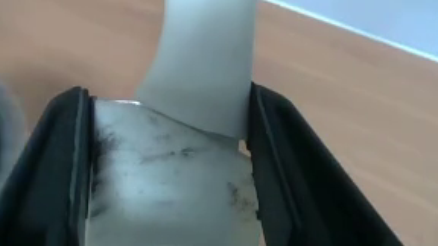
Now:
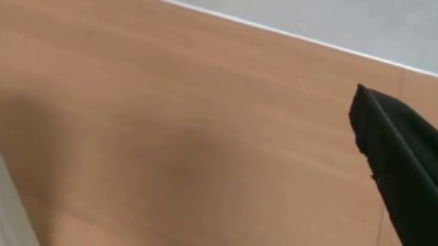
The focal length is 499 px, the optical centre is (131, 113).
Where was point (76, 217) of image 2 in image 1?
hidden
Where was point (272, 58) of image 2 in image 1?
[330, 55]
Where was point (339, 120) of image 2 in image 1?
[401, 131]
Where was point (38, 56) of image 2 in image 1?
[77, 34]
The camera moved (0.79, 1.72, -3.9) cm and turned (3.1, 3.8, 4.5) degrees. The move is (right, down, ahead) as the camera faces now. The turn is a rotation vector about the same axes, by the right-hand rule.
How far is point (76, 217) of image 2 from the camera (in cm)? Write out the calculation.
Same point in image 1: hidden, so can't triangulate
Depth by eye ≈ 49.1 cm
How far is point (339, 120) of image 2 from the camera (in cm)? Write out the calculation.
Same point in image 1: (401, 131)
Lens distortion: small
With the camera's turn undone = (401, 131) rotated by (-3.1, -3.8, -4.5) degrees = (362, 138)
Parallax in x = 362 - 339 = 23 px
Pixels from centre = 362 - 131 = 231 px
Depth = (focal length × move right - pixels from centre × move ahead) / parallax = (499 × 0.79 - 231 × (-3.9)) / 23 = (394.21 - (-900.9)) / 23 = 1295.11 / 23 = 56.3 cm
